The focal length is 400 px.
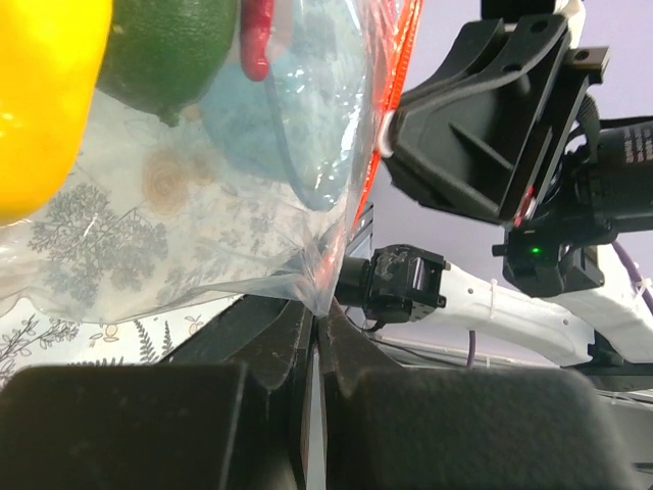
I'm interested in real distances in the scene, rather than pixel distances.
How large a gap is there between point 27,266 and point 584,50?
27.5 centimetres

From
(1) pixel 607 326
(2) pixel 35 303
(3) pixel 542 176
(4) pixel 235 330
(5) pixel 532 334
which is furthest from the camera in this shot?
(5) pixel 532 334

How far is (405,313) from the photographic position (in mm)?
442

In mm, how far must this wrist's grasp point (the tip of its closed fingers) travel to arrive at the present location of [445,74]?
121

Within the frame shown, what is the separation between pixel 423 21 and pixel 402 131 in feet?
1.955

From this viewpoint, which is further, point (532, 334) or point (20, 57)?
point (532, 334)

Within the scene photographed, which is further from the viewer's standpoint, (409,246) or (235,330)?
(409,246)

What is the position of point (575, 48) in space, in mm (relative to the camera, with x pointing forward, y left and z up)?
(195, -127, 99)

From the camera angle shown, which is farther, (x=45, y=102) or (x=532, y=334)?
(x=532, y=334)

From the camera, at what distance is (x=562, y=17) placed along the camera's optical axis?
0.184m

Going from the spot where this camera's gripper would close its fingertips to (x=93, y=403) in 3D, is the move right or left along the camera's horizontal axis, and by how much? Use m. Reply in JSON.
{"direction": "left", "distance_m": 0.016}

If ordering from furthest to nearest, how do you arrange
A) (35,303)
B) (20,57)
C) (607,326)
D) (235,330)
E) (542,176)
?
(607,326) → (235,330) → (542,176) → (35,303) → (20,57)

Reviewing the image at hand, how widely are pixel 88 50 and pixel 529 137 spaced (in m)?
0.183

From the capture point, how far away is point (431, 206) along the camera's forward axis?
0.711 feet

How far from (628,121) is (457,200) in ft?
0.494

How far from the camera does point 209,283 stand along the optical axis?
0.956 feet

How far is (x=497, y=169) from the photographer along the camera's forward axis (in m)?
0.186

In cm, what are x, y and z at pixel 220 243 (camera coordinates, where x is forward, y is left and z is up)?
(30.5, 7.4, 0.4)

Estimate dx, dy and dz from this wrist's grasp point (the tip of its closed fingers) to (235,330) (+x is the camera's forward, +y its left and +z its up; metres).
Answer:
(0.190, 0.069, -0.051)

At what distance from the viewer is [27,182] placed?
0.081 m

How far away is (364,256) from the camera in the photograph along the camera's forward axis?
76.1 centimetres

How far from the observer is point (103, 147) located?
0.199 metres

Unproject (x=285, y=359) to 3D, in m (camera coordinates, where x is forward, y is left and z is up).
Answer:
(0.081, 0.007, -0.023)

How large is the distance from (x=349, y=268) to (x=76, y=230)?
0.336m

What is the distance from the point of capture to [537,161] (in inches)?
7.34

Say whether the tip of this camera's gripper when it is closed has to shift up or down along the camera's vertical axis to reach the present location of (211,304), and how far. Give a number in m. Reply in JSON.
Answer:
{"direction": "down", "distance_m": 0.024}

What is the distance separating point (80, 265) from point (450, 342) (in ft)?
2.435
